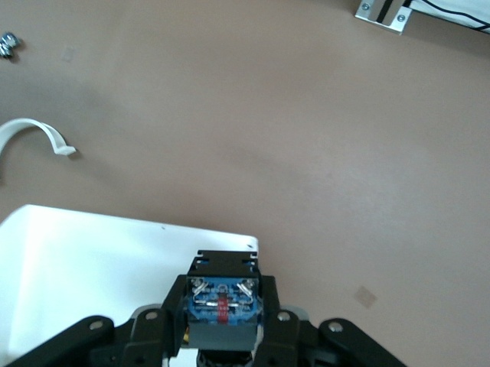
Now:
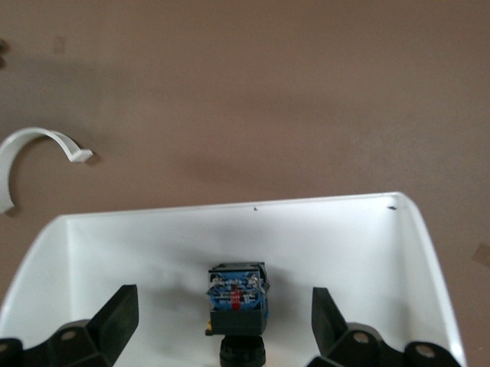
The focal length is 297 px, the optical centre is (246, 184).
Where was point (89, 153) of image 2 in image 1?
[73, 149]
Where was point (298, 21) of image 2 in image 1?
[261, 82]
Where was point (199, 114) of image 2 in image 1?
[168, 138]
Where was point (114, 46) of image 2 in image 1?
[112, 67]
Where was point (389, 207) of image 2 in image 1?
[248, 245]
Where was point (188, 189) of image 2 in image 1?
[147, 197]
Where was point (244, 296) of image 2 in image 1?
moved
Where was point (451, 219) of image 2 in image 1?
[343, 263]
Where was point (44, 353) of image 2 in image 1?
on the gripper
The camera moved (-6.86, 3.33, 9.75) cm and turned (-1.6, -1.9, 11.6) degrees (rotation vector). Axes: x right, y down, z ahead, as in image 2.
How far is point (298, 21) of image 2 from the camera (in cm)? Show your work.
Match in image 1: (261, 82)
Lens distortion: small
Corrected for the turn = (261, 82) rotated by (1.6, 1.9, -11.6) degrees = (249, 71)
Disparity in y = 71 − 21 = 50 px
Pixels from centre = 71 − 184 = -113 px
Depth = (focal length × move down − pixels from centre × move ahead) ÷ disparity = (297 × 3.33 − (-113) × 9.75) ÷ 50 = (989.01 − (-1101.75)) ÷ 50 = 2090.76 ÷ 50 = 41.8 cm
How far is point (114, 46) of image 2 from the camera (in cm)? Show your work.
Match in image 1: (112, 67)
Lens distortion: small
Corrected for the turn = (112, 67) rotated by (1.6, 1.9, -11.6) degrees = (101, 88)
Disparity in y = 88 − 46 = 42 px
Pixels from centre = 88 − 184 = -96 px
Depth = (focal length × move down − pixels from centre × move ahead) ÷ disparity = (297 × 3.33 − (-96) × 9.75) ÷ 42 = (989.01 − (-936)) ÷ 42 = 1925.01 ÷ 42 = 45.8 cm
